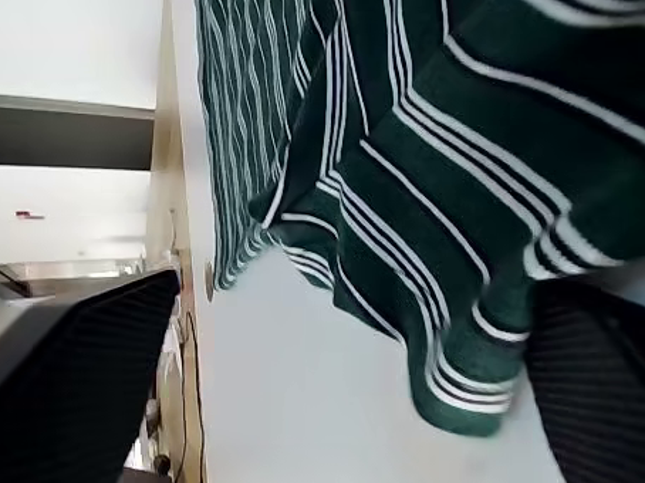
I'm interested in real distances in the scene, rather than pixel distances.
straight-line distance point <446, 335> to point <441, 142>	5 cm.
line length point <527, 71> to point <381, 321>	8 cm.
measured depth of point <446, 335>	11 cm.
